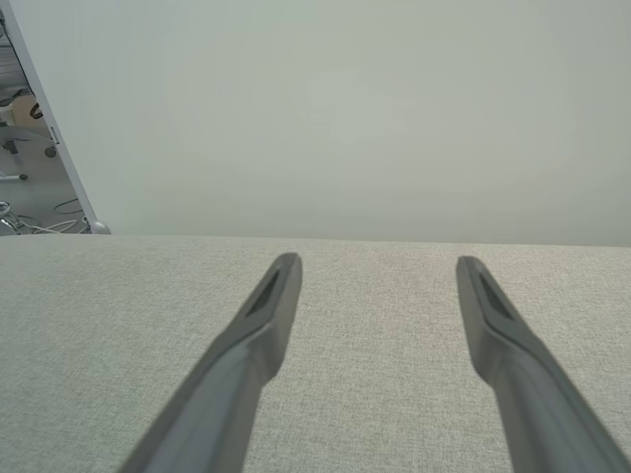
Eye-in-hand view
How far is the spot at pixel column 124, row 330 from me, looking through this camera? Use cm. Close to 35.8 centimeters.
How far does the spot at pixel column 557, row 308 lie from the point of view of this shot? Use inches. That's 12.4 inches.
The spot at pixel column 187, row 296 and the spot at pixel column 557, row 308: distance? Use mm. It comes to 345 millimeters.
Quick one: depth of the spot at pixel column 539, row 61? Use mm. That's 478 millimeters.
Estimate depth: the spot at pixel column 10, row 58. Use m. 2.017 meters from the camera.
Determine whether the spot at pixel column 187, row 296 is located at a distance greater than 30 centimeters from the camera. Yes.
